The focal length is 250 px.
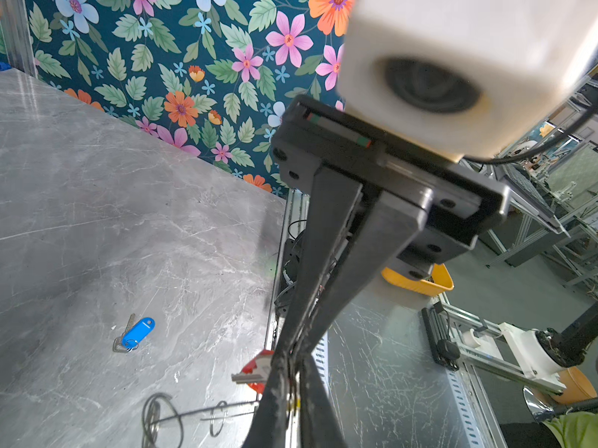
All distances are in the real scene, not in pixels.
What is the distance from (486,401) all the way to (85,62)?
4.136ft

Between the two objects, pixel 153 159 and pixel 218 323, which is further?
pixel 153 159

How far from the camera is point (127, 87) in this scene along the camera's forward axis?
2.133ft

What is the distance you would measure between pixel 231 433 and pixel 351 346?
10.84 inches

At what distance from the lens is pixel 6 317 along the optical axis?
0.311 m

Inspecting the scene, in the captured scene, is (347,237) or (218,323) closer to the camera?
(347,237)

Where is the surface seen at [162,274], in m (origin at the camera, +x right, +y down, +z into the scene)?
(-0.240, 0.084, 0.437)

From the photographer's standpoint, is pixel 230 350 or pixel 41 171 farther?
pixel 41 171

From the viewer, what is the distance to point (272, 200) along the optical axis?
2.350 ft

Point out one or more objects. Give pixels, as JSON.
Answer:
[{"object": "red plastic tag", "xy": [258, 366]}]

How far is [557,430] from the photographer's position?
710 millimetres

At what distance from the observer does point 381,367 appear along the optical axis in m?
0.531

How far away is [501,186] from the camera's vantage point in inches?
4.16

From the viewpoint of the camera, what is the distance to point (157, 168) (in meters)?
0.587

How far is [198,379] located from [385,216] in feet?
1.276

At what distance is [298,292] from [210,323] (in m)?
0.377

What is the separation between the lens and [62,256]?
1.256 feet

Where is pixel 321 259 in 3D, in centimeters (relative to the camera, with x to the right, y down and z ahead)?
(0.9, 1.4, 10.6)
